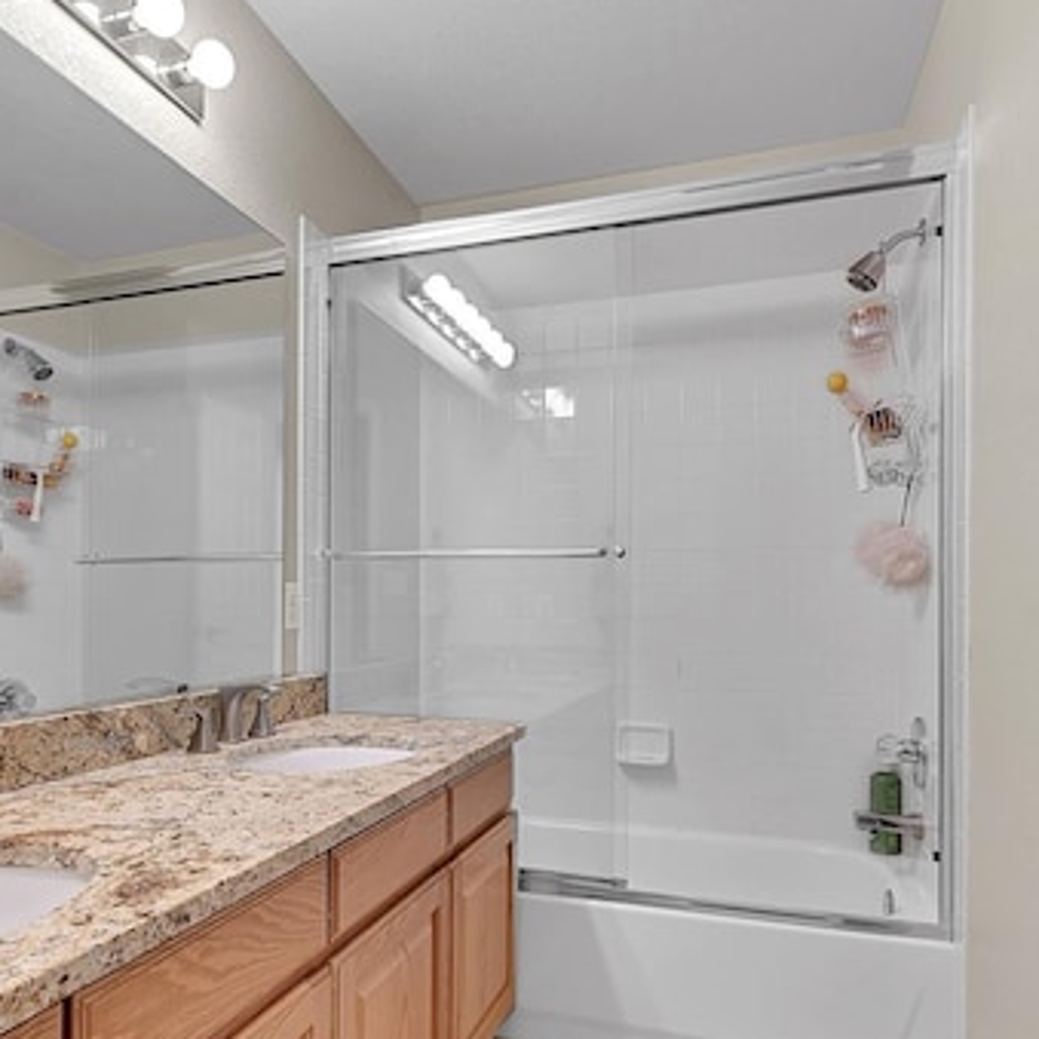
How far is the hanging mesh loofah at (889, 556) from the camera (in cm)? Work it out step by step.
Edge pixels: (856, 556), (931, 556)
Real size ~ 22.5 cm
Size in the image = 931 - 856 = 75 px
Focal length ~ 840 px
Distance from the camera = focal length * real size / size in the image = 840 * 22.5 / 75 = 252.0 cm
